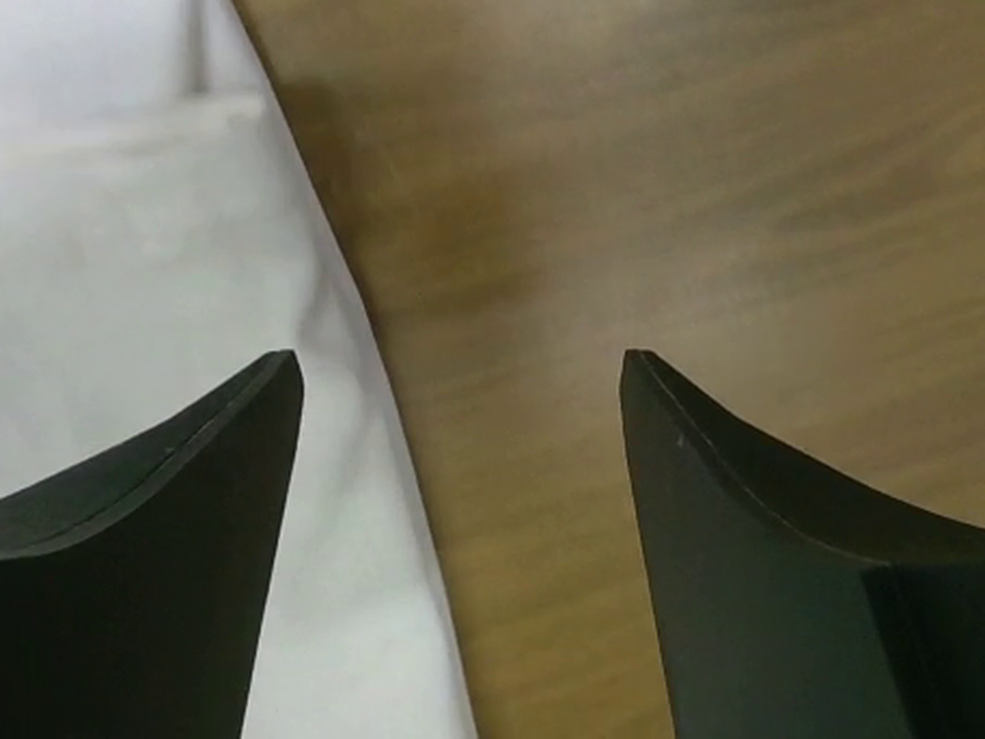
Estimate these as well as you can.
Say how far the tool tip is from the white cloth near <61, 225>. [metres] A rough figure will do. 0.11
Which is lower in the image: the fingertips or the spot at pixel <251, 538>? the spot at pixel <251, 538>
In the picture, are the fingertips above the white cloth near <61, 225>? no
